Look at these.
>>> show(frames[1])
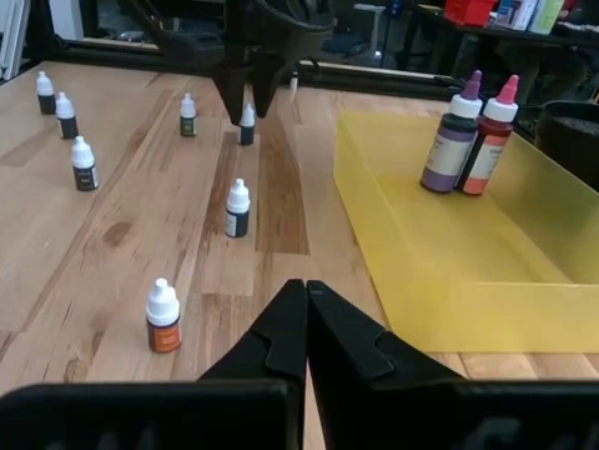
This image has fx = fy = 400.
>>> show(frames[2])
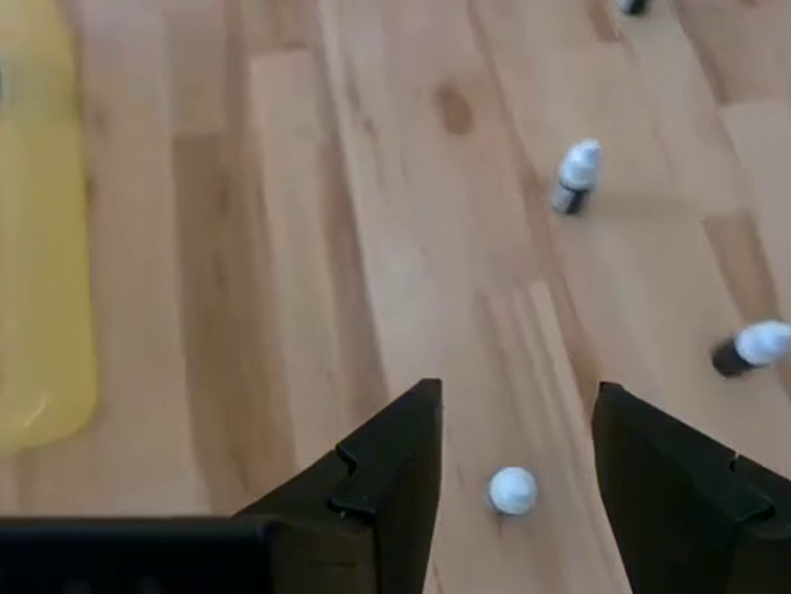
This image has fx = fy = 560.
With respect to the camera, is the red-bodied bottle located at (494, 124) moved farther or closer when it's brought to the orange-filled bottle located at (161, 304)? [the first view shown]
Closer.

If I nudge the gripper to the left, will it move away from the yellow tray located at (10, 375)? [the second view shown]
No.

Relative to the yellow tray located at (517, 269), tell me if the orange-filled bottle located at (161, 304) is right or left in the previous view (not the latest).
Left.

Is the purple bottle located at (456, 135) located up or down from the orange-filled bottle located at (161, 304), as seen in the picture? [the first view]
Up.

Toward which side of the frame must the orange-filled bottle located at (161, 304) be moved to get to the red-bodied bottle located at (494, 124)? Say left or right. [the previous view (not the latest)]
Right.

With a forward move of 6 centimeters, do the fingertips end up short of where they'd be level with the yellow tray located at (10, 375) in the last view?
Yes.

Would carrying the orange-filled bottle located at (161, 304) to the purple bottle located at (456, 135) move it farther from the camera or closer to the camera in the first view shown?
Farther.

